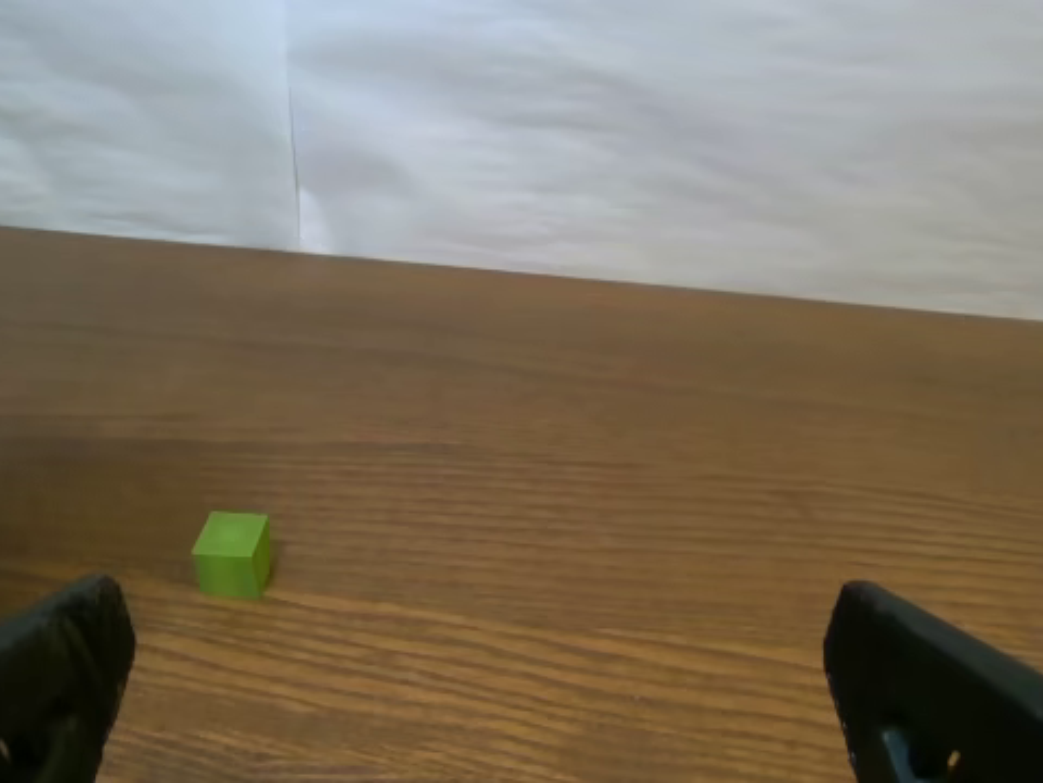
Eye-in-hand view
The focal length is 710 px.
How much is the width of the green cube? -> 3.2 cm
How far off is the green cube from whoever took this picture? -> 31.3 cm
